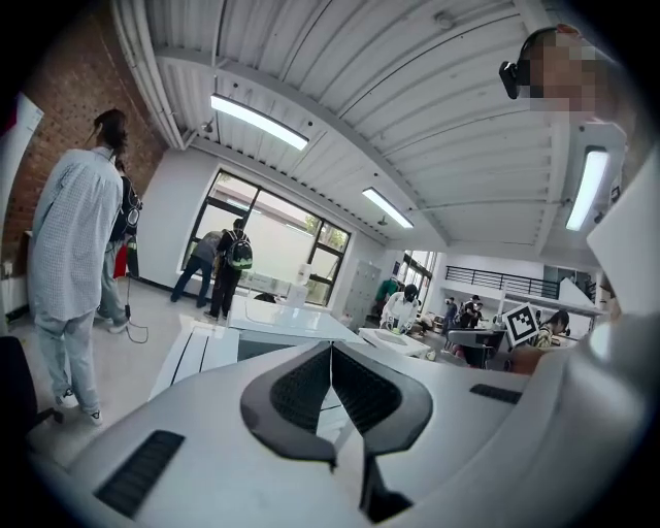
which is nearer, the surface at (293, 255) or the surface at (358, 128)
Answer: The surface at (358, 128)
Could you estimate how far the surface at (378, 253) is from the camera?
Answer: Approx. 15.2 feet
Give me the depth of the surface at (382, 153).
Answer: Approx. 5.6 feet
